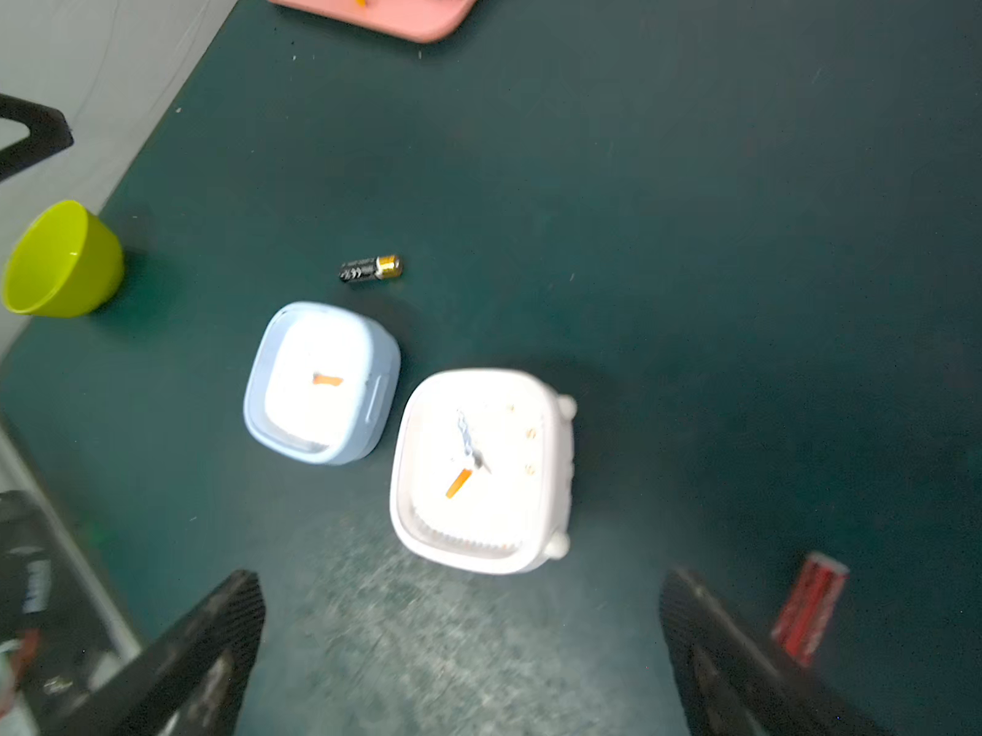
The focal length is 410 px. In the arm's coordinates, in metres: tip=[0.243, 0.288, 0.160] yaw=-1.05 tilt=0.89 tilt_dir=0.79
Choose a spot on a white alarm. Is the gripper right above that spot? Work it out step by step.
White alarm: pixel (481, 481)
Where the gripper would land: (525, 569)
Gap right in the image ≈ -0.020 m
Gap up in the image ≈ 0.037 m
Image right, in the arm's axes = (cos(yaw), sin(yaw)) = (cos(-1.05), sin(-1.05)) = (0.498, -0.867)
Image up, in the arm's axes = (-sin(yaw), cos(yaw)) = (0.867, 0.498)
Move = gap right × image right + gap up × image up = -0.020 × (0.498, -0.867) + 0.037 × (0.867, 0.498) = (0.022, 0.036) m
Goal = tip + move = (0.243, 0.288) + (0.022, 0.036) = (0.265, 0.324) m
Length of the move = √(0.022² + 0.036²) = 0.042 m
Lined up (within 0.02 m)? 0.042 ≥ 0.02, so no
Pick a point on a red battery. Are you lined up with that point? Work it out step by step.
Red battery: pixel (804, 617)
Where the gripper would land: (525, 569)
Gap right in the image ≈ 0.115 m
Gap up in the image ≈ -0.018 m
Image right, in the arm's axes = (cos(yaw), sin(yaw)) = (cos(-1.05), sin(-1.05)) = (0.498, -0.867)
Image up, in the arm's axes = (-sin(yaw), cos(yaw)) = (0.867, 0.498)
Move = gap right × image right + gap up × image up = 0.115 × (0.498, -0.867) + (-0.018) × (0.867, 0.498) = (0.042, -0.109) m
Goal = tip + move = (0.243, 0.288) + (0.042, -0.109) = (0.285, 0.179) m
Length of the move = √(0.042² + (-0.109)²) = 0.117 m
Lined up (within 0.02 m)? 0.117 ≥ 0.02, so no
